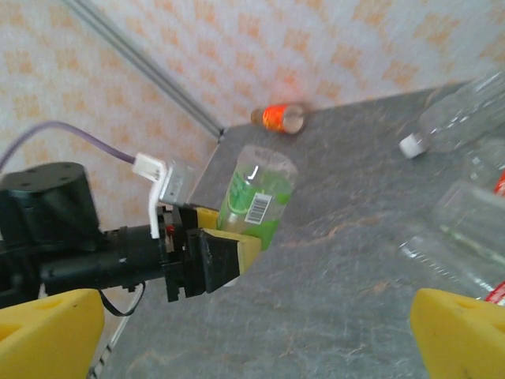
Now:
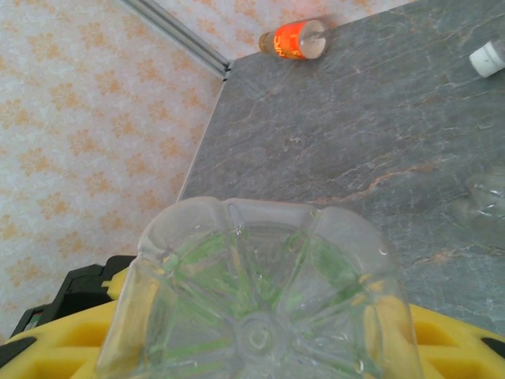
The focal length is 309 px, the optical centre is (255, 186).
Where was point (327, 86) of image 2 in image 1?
[302, 154]
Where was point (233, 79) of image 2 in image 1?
[226, 142]
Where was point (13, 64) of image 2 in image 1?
[45, 112]
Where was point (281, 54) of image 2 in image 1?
[268, 126]
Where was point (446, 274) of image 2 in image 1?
[381, 301]
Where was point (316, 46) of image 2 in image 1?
[296, 124]
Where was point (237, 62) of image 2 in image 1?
[230, 129]
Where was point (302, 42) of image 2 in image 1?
[285, 119]
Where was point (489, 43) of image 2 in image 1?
[411, 135]
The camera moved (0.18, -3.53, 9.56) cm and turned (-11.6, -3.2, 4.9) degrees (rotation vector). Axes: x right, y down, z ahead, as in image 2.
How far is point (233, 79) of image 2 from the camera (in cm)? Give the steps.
In image 1: (226, 142)
Lens distortion: small
Corrected for the turn = (226, 142) rotated by (11.6, 3.2, -4.9) degrees = (236, 78)
Disparity in x = 236 − 233 = 3 px, too small to triangulate
Estimated depth ≈ 72.5 cm
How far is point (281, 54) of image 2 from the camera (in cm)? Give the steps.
In image 1: (268, 126)
Lens distortion: small
Corrected for the turn = (268, 126) rotated by (11.6, 3.2, -4.9) degrees = (278, 55)
Disparity in x = 278 − 281 = -3 px, too small to triangulate
Estimated depth ≈ 55.9 cm
